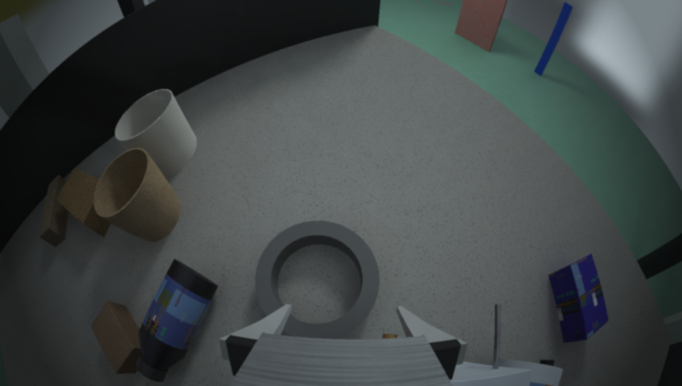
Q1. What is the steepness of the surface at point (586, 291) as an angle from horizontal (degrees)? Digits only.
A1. 0

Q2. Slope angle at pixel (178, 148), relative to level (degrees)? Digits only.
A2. 90

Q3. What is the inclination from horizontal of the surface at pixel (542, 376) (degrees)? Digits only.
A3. 15

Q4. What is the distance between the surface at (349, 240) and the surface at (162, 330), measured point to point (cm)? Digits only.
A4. 18

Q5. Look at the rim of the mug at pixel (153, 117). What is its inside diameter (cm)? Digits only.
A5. 9

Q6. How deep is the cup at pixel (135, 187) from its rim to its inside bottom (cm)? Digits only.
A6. 8

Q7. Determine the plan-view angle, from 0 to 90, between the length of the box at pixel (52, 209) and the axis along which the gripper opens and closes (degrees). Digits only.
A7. 57

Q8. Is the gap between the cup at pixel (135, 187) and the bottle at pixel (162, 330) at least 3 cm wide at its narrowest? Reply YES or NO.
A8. YES.

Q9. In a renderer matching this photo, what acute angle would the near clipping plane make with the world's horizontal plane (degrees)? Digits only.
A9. 31

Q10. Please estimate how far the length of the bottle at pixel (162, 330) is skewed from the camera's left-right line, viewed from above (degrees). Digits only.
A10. 68

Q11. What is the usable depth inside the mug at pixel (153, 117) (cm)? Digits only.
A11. 8

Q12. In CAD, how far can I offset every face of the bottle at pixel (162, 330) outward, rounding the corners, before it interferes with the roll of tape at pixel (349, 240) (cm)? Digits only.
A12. 4

